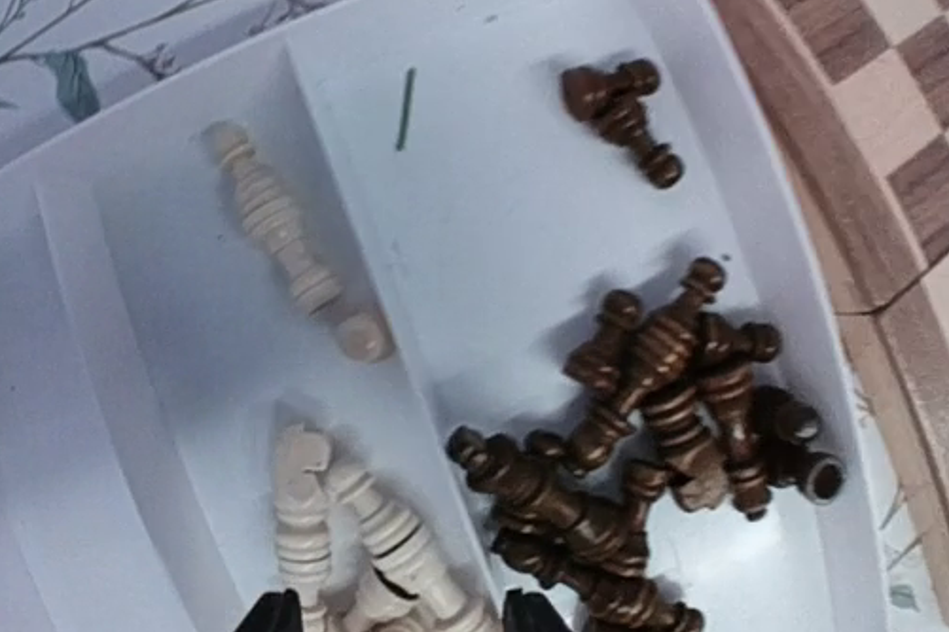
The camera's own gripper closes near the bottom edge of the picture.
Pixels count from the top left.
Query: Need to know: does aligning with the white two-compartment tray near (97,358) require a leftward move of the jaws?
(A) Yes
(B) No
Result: (A)
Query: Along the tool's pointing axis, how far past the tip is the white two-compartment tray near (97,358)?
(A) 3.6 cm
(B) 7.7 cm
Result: (B)
